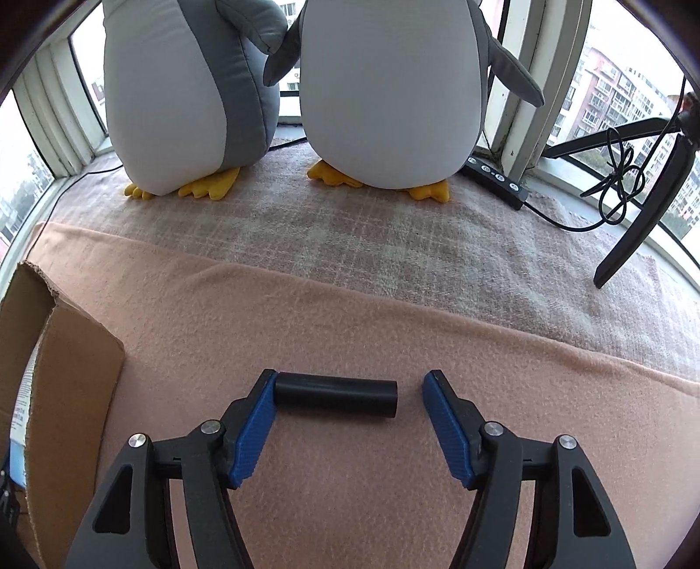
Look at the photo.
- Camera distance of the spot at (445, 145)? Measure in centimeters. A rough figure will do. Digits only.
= 14
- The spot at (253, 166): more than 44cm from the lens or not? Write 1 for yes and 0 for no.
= 0
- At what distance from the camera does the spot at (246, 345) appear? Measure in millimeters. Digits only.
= 130
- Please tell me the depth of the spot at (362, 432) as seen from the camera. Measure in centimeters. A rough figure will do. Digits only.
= 11
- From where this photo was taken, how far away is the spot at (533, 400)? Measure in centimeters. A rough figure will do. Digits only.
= 11
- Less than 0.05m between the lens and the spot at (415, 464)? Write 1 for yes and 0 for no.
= 0
